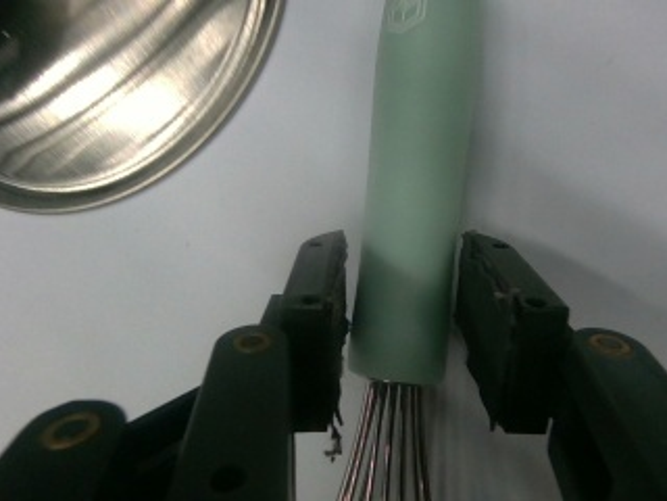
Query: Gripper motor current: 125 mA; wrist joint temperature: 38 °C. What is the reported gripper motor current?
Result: 125 mA
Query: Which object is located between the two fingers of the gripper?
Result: The green-handled utensil
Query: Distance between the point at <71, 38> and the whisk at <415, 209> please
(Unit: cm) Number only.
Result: 13
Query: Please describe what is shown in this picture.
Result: The picture shows a black two-fingered gripper positioned around the pale green handle of a utensil with metal wires, on a white surface with a round, shiny metal object nearby.
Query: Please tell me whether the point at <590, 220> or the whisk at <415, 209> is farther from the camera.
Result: point at <590, 220>
